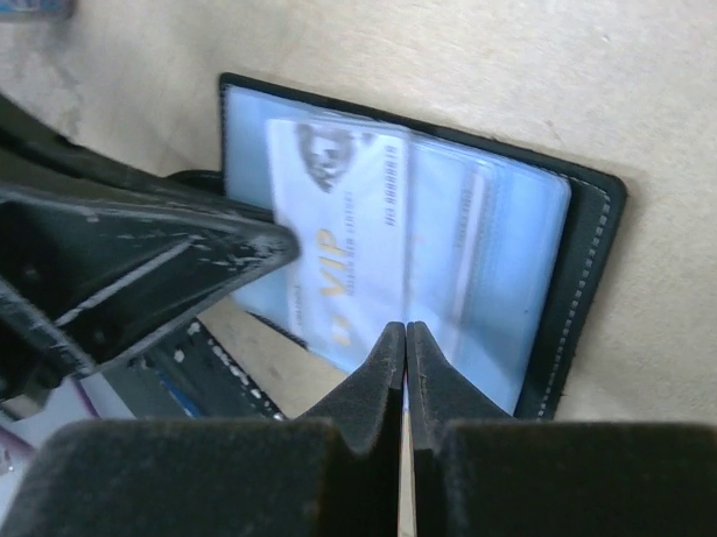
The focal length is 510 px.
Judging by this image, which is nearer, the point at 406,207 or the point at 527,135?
the point at 527,135

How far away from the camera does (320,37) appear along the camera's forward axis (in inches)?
6.72

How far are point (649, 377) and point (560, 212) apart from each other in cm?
5.2

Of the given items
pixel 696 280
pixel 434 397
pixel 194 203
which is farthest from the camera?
pixel 194 203

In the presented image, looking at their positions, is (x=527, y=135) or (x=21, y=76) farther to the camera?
(x=21, y=76)

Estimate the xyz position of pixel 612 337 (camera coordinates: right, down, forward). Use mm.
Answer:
(70, 19, 132)

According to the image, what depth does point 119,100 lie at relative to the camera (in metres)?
0.268

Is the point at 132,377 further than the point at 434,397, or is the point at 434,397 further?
the point at 132,377

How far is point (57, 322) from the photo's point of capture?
0.169 metres

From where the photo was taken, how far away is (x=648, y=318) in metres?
0.124

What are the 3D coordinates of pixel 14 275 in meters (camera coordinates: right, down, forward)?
(-0.102, 0.002, 0.161)

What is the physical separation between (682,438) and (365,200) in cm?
13.8

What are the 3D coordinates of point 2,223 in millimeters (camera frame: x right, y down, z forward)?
(-104, -13, 160)

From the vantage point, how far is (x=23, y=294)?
0.531 ft

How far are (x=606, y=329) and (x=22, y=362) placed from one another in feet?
0.583

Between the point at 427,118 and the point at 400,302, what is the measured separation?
5.9 cm

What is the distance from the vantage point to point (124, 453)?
3.4 cm

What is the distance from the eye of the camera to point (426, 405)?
84 millimetres

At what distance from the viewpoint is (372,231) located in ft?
0.545

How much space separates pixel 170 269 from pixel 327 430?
0.159 metres

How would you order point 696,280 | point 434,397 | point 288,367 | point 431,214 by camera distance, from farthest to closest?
point 288,367, point 431,214, point 696,280, point 434,397

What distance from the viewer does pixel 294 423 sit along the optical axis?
3.5cm

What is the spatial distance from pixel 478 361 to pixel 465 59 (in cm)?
8.8
